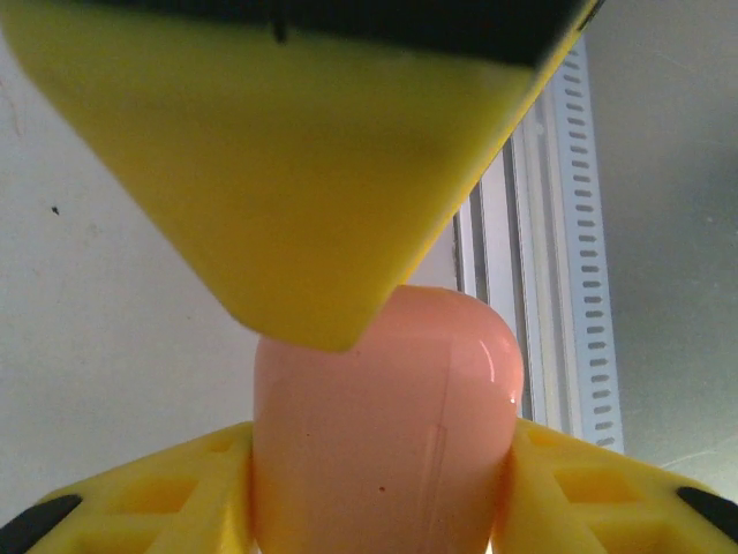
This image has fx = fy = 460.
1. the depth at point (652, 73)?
About 38.1 centimetres.
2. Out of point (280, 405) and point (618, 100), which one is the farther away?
Point (618, 100).
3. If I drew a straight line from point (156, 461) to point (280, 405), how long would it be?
About 2.3 centimetres.
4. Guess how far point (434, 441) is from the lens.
About 6.8 centimetres.
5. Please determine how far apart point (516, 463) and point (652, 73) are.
About 42.8 centimetres.
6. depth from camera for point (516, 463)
About 7.1 centimetres.
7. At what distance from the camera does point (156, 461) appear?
About 7.2 centimetres.
